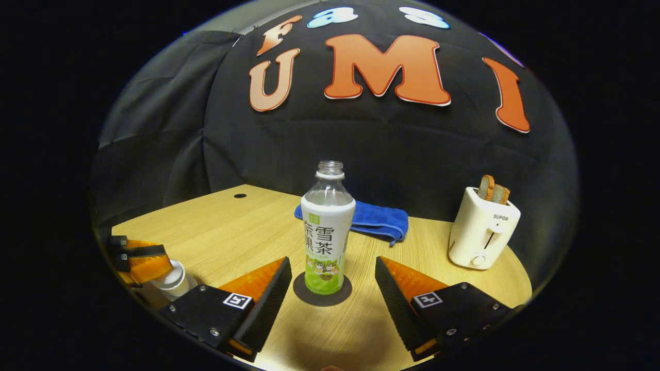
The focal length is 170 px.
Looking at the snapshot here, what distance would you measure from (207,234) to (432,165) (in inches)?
24.31

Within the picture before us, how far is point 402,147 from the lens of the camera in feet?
1.262

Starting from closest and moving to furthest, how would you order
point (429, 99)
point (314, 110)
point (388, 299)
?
point (388, 299)
point (429, 99)
point (314, 110)

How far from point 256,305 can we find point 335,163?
0.147 meters

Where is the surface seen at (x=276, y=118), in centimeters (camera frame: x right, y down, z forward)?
(-19.5, -28.8, 51.7)

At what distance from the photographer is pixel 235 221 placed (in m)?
0.406

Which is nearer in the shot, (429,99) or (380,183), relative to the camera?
(429,99)

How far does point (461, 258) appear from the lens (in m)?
0.216

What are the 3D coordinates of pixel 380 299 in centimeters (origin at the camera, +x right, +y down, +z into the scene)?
(7.7, 19.6, 19.7)

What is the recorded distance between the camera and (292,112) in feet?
1.585

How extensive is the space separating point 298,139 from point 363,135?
0.724 ft

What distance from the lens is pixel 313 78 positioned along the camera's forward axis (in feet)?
1.353

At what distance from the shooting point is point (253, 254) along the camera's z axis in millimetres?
286

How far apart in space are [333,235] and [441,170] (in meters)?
0.365

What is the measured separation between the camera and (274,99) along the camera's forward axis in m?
0.502

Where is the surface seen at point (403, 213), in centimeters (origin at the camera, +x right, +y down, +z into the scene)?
(20.3, 7.4, 42.6)

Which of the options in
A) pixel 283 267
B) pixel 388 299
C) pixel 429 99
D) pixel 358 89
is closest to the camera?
pixel 388 299

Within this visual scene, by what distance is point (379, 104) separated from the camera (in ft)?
1.199

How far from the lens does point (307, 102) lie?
0.455m

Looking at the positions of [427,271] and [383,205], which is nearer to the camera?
[427,271]

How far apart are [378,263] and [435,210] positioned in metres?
0.379

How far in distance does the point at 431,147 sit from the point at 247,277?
0.449m

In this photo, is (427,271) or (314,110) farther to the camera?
(314,110)
